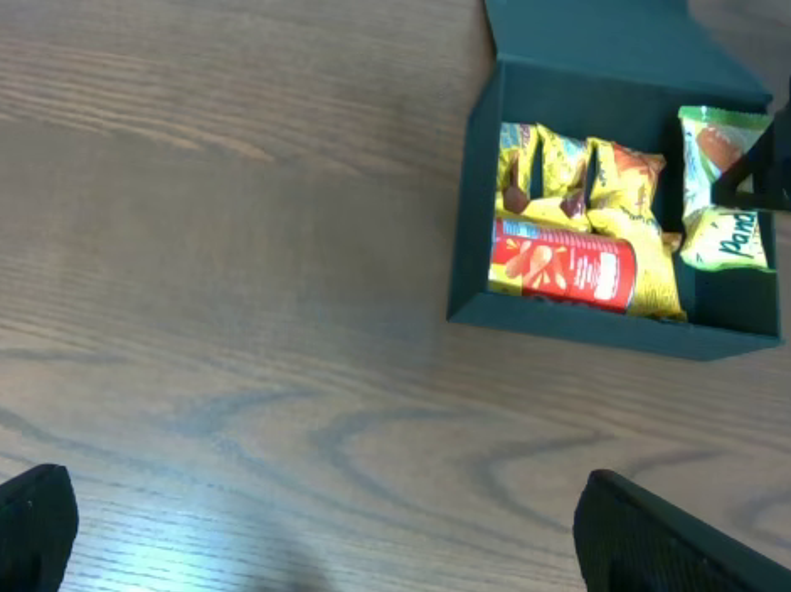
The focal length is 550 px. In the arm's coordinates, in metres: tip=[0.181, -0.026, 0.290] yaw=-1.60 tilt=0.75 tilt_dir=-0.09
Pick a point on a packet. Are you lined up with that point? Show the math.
Packet: at (626, 175)
Where the gripper would land if lowered vertically: (295, 474)
Error right in the picture ≈ 0.250 m
Error up in the picture ≈ 0.221 m
Picture right, in the arm's axes = (cos(yaw), sin(yaw)) = (cos(-1.60), sin(-1.60)) = (-0.029, -1.000)
Picture up, in the arm's axes = (-sin(yaw), cos(yaw)) = (1.000, -0.029)
Move = error right × picture right + error up × picture up = 0.250 × (-0.029, -1.000) + 0.221 × (1.000, -0.029) = (0.214, -0.256) m
New position = tip + move = (0.181, -0.026) + (0.214, -0.256) = (0.395, -0.282) m
Distance to move = √(0.214² + (-0.256)²) = 0.334 m
Lined up (within 0.02 m)? 0.334 ≥ 0.02, so no
